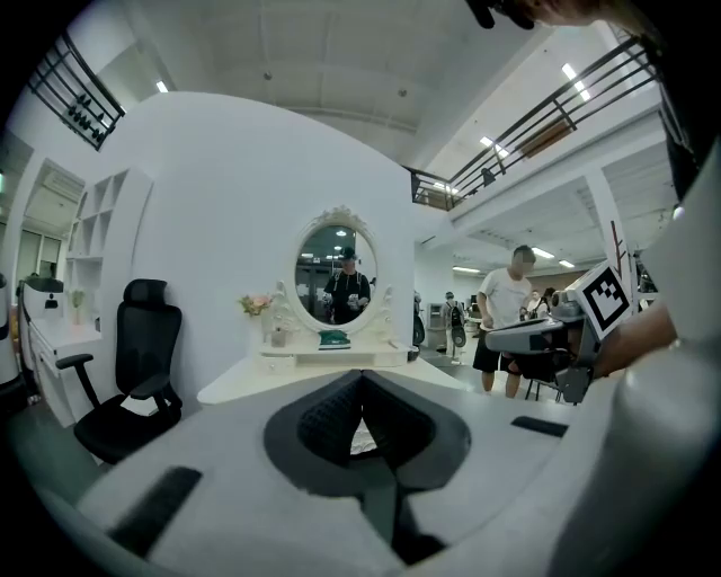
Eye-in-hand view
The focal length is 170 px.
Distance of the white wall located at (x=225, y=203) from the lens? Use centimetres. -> 80.0
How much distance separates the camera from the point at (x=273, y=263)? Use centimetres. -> 83.7
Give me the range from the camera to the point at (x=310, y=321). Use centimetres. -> 85.2
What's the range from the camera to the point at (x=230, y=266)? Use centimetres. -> 79.1
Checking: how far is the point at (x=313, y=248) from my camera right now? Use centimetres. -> 92.1
